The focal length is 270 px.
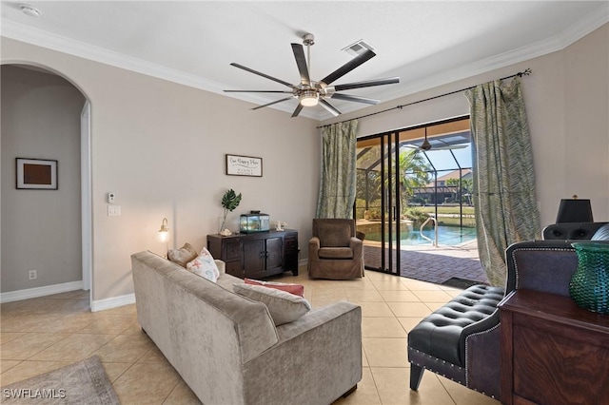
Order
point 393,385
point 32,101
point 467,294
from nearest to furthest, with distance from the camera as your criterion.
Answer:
1. point 393,385
2. point 467,294
3. point 32,101

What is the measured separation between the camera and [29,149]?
3.63m

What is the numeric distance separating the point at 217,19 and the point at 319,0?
39.8 inches

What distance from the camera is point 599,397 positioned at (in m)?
1.01

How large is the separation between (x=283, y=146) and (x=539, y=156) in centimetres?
367

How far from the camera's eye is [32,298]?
11.8 feet

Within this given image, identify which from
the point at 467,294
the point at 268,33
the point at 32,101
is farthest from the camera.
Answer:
the point at 32,101

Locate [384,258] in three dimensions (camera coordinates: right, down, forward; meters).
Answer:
(1.41, 0.98, 4.80)

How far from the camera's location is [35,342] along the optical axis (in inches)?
97.8

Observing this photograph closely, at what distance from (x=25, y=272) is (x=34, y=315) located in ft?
2.92

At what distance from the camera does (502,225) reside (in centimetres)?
331

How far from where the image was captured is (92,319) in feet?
9.72

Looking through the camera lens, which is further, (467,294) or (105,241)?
(105,241)

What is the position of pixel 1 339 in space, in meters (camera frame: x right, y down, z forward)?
(-2.79, 1.27, 2.53)

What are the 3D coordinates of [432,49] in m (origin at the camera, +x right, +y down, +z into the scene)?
(1.52, -1.81, 3.25)

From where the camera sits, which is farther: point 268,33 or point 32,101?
point 32,101

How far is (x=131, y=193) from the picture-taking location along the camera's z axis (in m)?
3.44

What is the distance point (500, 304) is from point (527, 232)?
2.65m

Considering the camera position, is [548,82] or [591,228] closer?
[591,228]

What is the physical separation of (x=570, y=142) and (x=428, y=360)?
2.90 metres

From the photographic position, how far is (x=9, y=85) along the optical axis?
3.51 m

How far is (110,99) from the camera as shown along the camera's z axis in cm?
329

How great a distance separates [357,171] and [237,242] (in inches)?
101
